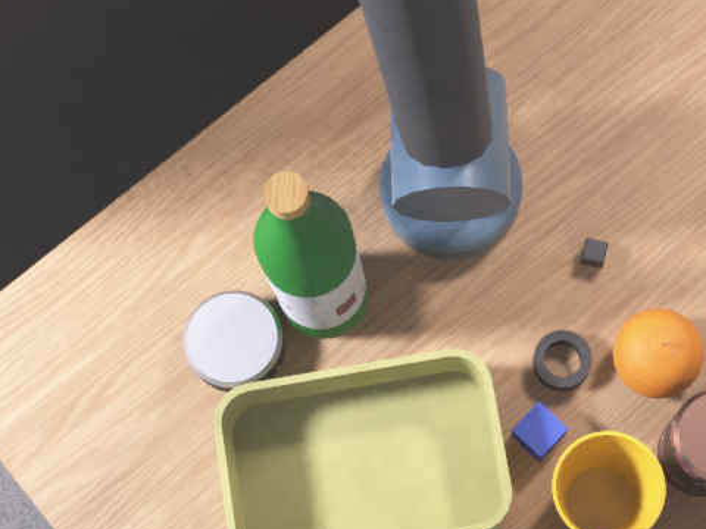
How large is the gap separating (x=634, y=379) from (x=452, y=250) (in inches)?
7.55

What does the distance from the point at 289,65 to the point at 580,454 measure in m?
0.450

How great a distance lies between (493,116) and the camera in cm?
120.1

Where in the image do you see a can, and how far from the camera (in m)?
[234, 340], 1.301 m

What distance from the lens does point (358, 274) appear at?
1228 mm

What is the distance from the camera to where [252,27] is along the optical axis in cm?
164.2

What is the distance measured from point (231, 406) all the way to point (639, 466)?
338 mm

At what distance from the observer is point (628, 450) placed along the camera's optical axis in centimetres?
121.1

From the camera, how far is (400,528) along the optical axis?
1.281 metres

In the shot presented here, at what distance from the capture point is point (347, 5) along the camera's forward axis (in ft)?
5.808

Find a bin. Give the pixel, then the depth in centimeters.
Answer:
(362, 462), 129.8 centimeters

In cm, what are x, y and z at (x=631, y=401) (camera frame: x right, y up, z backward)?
(23.9, -11.8, -129.8)

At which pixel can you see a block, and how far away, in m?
(539, 432), 1.263 m

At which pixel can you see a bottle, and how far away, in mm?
(311, 257), 1128 mm

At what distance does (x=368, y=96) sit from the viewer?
4.552 ft

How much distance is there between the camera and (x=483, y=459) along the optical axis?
4.236 feet

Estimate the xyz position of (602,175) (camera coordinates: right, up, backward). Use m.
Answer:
(0.222, 0.079, -1.352)
